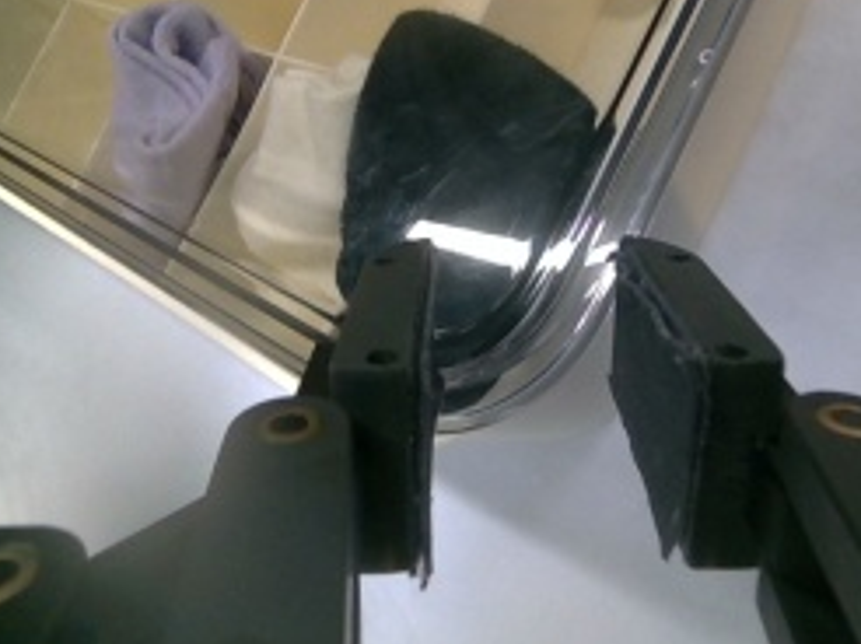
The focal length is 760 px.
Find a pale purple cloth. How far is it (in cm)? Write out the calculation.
Position in the image: (190, 75)
Edge pixels: (120, 191), (208, 15)
Apparent size = √((208 - 120)² + (191 - 15)²) = 197 px
Physical size ≈ 5.3 cm
Depth = focal length · physical size / apparent size = 760 · 5.3 / 197 = 20.4 cm
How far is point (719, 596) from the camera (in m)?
0.16
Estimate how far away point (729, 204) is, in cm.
18.8
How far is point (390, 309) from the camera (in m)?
0.08
